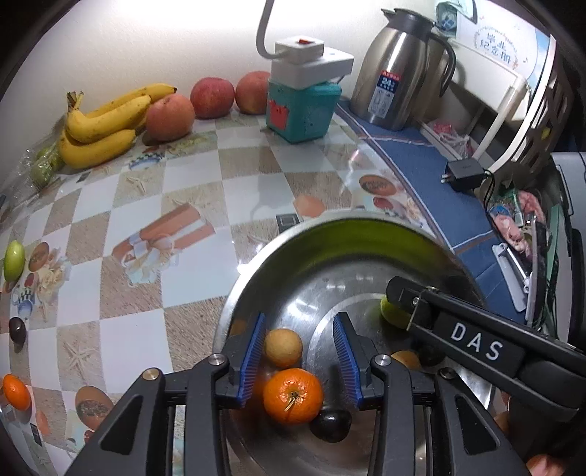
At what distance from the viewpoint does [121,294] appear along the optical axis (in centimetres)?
14.5

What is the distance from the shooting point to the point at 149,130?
22.3 centimetres

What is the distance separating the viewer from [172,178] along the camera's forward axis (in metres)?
0.213

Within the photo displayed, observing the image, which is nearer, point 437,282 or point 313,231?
point 313,231

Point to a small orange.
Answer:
(16, 392)

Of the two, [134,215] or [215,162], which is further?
[215,162]

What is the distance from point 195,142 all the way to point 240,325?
25.4cm

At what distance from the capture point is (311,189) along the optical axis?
23.2 cm

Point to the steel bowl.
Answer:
(329, 234)

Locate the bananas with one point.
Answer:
[106,128]

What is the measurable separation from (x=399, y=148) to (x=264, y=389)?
1.316 feet

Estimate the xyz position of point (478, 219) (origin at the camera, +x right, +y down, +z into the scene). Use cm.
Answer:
(30.3, -6.3, 28.1)

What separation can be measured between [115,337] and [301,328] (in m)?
0.152

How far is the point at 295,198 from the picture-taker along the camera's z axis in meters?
0.221

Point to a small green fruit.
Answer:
(14, 255)

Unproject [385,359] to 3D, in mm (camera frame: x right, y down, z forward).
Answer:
(35, 40, 77)

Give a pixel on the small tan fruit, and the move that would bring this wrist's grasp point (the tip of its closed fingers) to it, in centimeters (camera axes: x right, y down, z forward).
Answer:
[282, 347], offset (-0.8, 2.1, 0.1)

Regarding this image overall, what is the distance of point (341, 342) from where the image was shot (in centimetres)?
9.7

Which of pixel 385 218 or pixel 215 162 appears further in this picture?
pixel 215 162

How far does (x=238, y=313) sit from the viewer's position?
130mm

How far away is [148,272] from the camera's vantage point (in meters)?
0.160

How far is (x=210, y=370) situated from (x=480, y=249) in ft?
1.138

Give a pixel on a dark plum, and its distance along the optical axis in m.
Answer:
[328,424], 0.111 m
